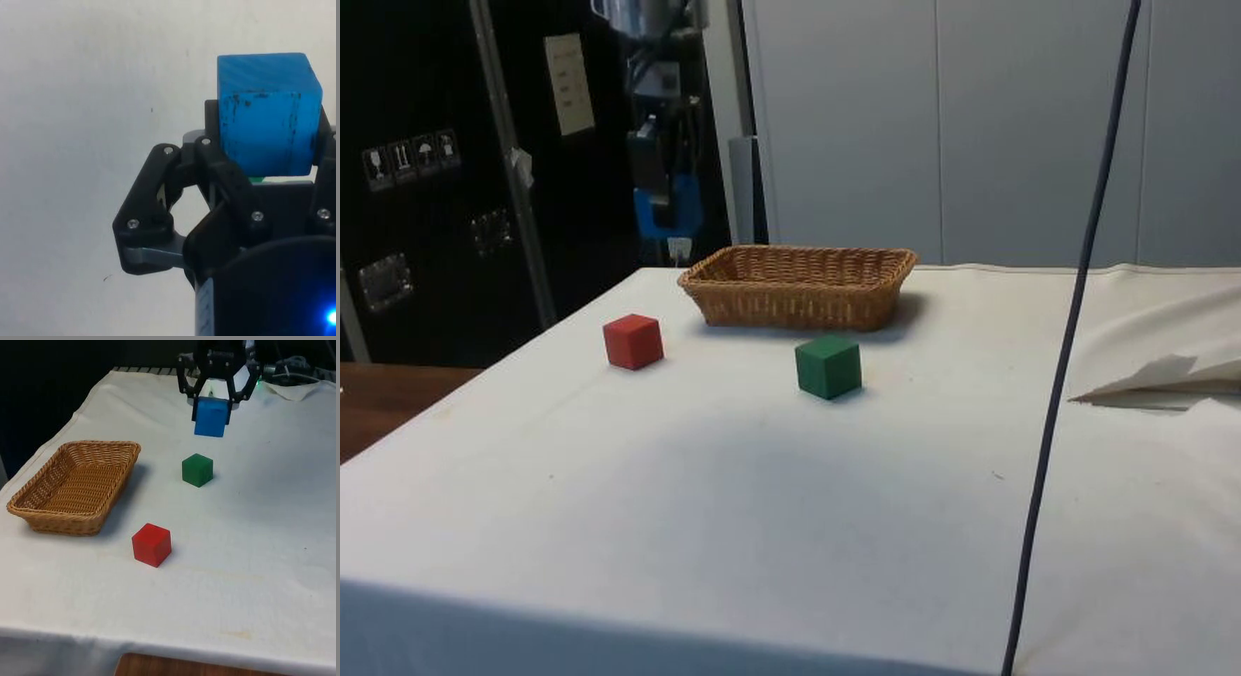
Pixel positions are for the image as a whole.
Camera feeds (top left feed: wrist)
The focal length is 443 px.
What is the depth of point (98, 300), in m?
0.603
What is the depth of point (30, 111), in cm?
44.4
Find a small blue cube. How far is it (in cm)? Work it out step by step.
Location: (267, 112)
Edge pixels: (219, 118), (320, 115)
Apparent size = sqrt((320 - 219)**2 + (118 - 115)**2) = 101 px
Real size ~ 4.1 cm
Distance = focal length * real size / apparent size = 443 * 4.1 / 101 = 18.0 cm
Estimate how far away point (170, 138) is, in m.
0.482
